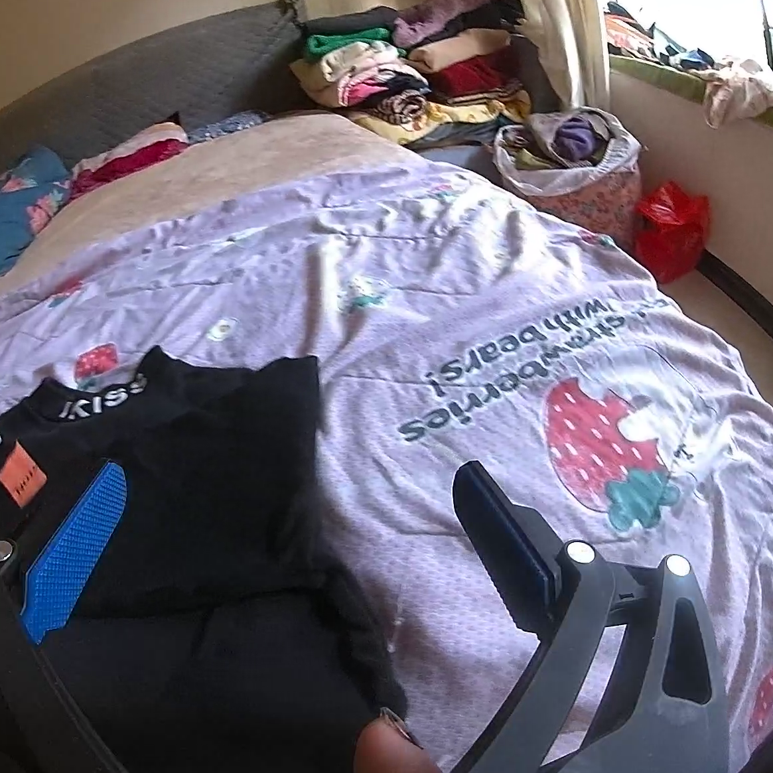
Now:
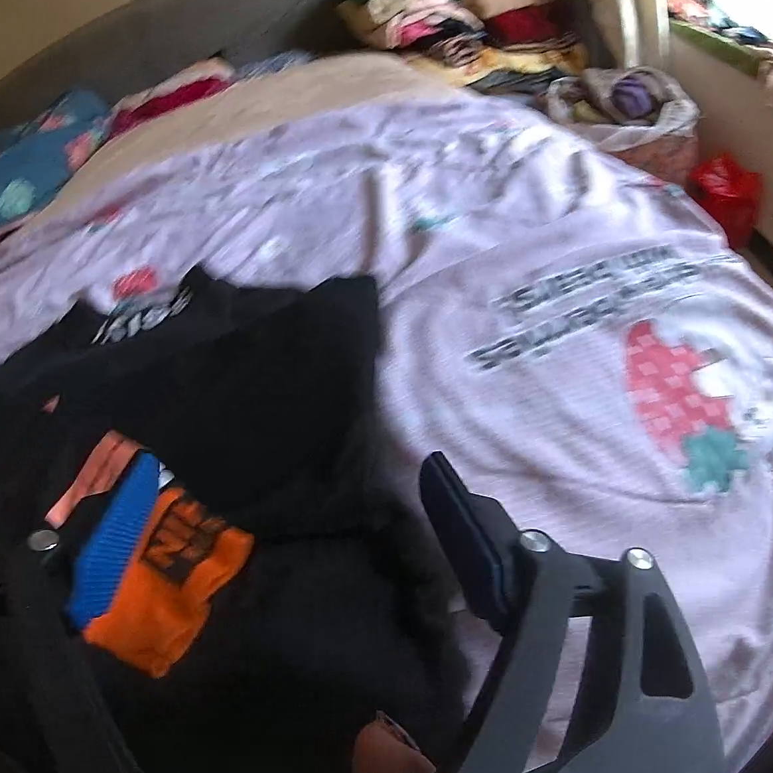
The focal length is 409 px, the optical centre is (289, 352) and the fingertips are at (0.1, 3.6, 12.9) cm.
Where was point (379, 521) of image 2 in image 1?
[320, 580]
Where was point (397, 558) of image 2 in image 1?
[336, 610]
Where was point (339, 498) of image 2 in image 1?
[285, 562]
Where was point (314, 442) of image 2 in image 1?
[261, 513]
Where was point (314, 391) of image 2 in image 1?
[260, 467]
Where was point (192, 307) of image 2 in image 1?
[149, 389]
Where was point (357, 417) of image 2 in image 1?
[298, 489]
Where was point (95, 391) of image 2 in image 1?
[65, 465]
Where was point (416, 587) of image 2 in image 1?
[352, 634]
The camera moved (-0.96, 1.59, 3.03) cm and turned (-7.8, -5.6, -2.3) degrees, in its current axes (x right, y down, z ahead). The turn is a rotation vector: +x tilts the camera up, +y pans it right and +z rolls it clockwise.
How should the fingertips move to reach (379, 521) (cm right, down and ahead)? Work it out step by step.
In image 1: (320, 580)
Lens distortion: too large to triangulate
Depth: about 16.0 cm
Right of the camera: about 3.9 cm
Down from the camera: about 7.2 cm
From the fingertips = (right, down, depth) - fingertips = (3.9, 7.2, 16.0) - (0.1, 3.6, 12.9) = (3.8, 3.6, 3.1) cm
Between the fingers? no
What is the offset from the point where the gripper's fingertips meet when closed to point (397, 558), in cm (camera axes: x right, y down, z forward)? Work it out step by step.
In image 1: (336, 610)
Lens distortion: too large to triangulate
Depth: about 14.9 cm
Right of the camera: about 4.5 cm
Down from the camera: about 8.5 cm
From the fingertips = (right, down, depth) - fingertips = (4.5, 8.5, 14.9) - (0.1, 3.6, 12.9) = (4.4, 4.9, 2.0) cm
Between the fingers? no
